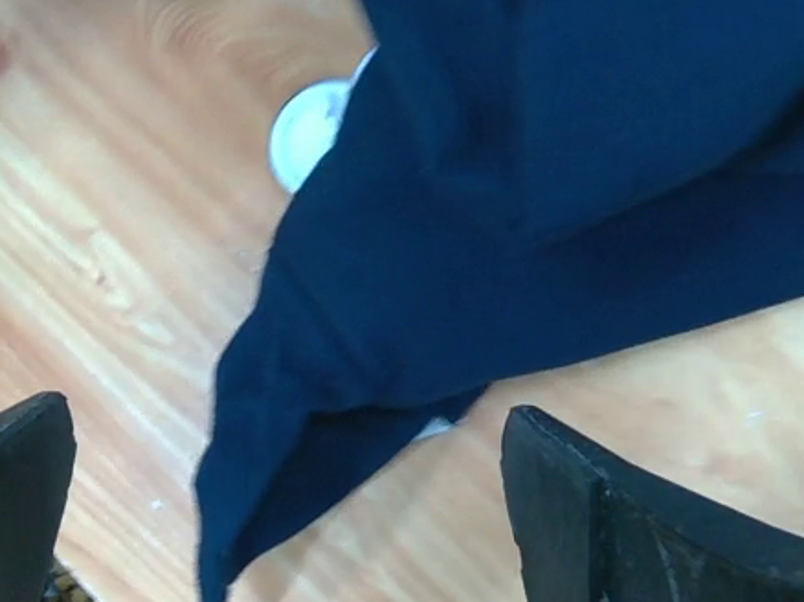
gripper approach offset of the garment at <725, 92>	5.9 centimetres
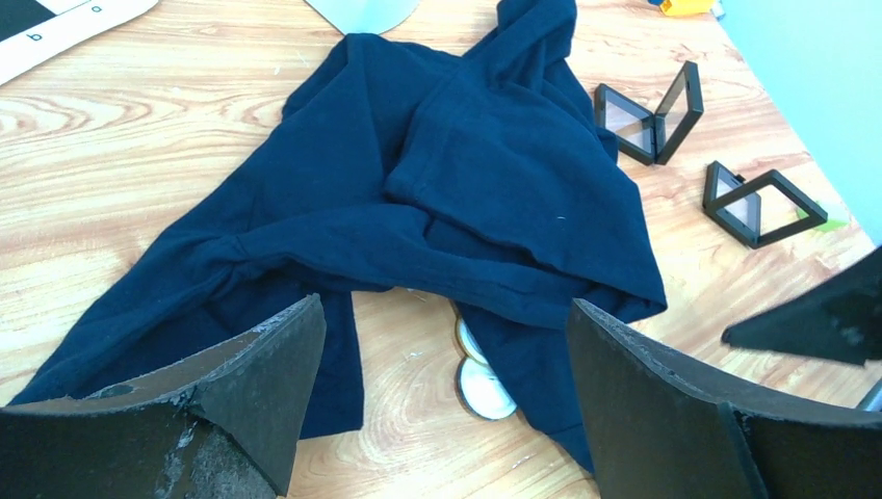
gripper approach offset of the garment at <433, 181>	11.5 centimetres
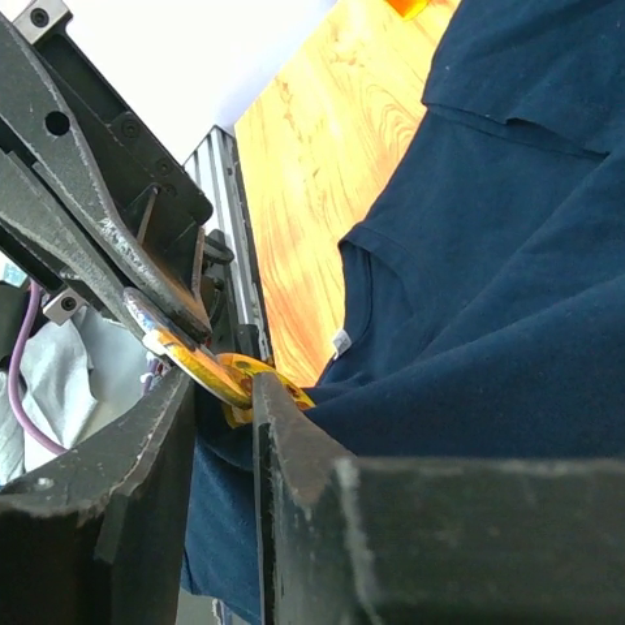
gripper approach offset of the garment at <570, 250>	10.2 centimetres
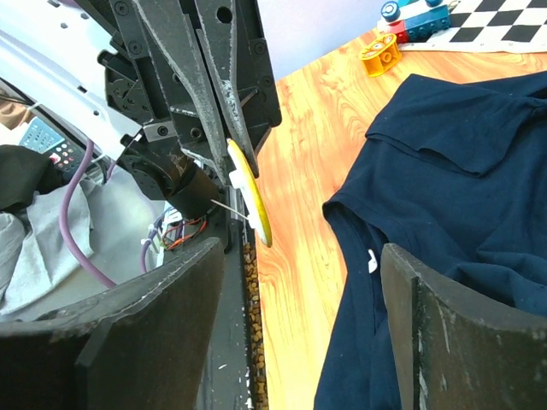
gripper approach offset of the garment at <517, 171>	15.6 centimetres
